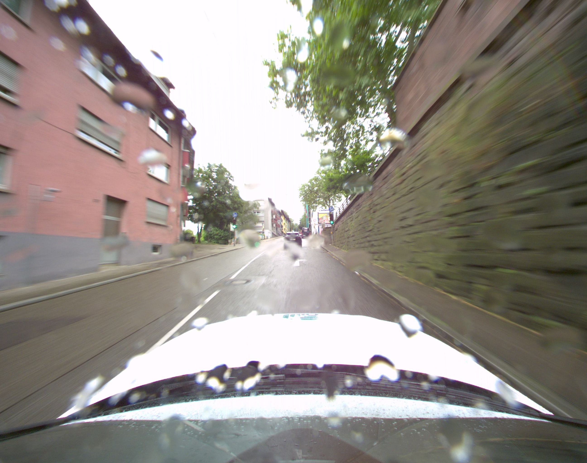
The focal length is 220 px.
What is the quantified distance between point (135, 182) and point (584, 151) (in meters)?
15.2

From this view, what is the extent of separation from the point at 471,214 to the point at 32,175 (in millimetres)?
12577

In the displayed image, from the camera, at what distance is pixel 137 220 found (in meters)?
11.8

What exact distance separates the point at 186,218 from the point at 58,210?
14.7m

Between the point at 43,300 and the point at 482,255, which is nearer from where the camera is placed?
the point at 482,255

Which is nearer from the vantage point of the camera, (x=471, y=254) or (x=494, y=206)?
(x=494, y=206)

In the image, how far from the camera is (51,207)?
774 centimetres

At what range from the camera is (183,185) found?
59.0 ft

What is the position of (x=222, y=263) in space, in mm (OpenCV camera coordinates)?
(-4081, 1748, 11865)

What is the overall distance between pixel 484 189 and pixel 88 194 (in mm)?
13170

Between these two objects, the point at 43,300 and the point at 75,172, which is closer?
the point at 43,300

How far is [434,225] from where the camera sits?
5628 millimetres

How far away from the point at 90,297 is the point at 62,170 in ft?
18.5

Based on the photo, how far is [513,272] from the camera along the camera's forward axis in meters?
3.43

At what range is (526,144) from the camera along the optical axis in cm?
350

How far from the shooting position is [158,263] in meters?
12.1

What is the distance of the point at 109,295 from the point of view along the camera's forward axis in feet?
19.5

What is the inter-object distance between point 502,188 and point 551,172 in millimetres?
732

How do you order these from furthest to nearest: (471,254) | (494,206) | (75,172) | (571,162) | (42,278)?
(75,172), (42,278), (471,254), (494,206), (571,162)

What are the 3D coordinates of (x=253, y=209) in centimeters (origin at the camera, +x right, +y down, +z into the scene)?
(-1086, -502, 5421)

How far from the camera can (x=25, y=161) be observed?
703cm

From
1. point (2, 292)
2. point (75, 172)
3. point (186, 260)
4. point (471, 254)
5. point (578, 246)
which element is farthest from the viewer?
point (186, 260)

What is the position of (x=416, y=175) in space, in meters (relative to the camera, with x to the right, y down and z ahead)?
(3.79, -1.71, 6.99)
